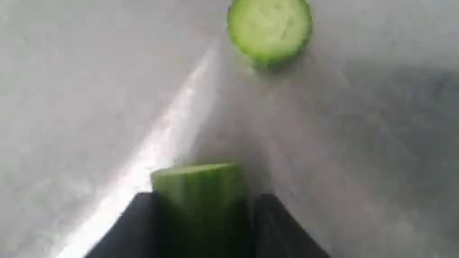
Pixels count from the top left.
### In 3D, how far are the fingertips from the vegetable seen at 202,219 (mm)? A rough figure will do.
12

